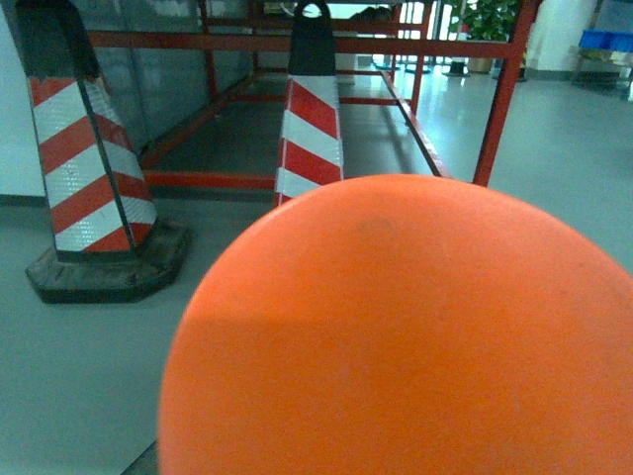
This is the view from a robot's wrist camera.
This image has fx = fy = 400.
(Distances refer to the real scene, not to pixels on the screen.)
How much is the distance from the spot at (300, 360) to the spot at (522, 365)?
37mm
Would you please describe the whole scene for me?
A large, blurry, rounded orange object fills much of the foreground. Behind it, two striped traffic cones stand on a smooth grey-green floor beside a red metal frame. Further back is a bright indoor area with some leafy greenery.
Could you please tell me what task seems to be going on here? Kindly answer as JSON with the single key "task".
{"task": "approaching or handling a rounded orange object"}
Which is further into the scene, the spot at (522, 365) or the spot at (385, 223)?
the spot at (385, 223)
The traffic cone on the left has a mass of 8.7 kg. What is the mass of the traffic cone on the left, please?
The traffic cone on the left has a mass of 8.7 kg.
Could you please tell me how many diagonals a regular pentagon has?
Five diagonals
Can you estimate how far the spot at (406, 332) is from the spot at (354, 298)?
12mm
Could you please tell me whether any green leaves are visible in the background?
Yes, there are green leaves in the background.
